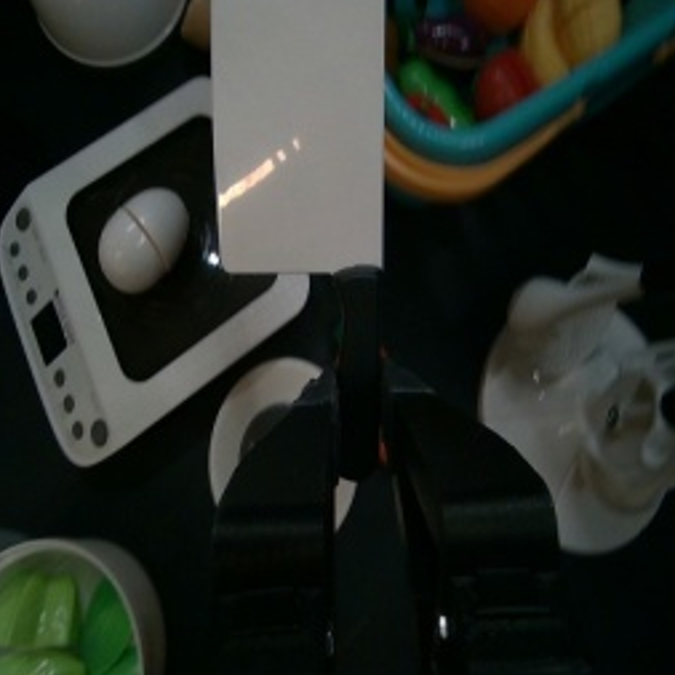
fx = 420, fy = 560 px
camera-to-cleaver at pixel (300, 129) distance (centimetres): 11.0
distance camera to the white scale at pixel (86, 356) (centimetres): 26.5
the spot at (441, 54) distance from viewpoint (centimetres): 32.1
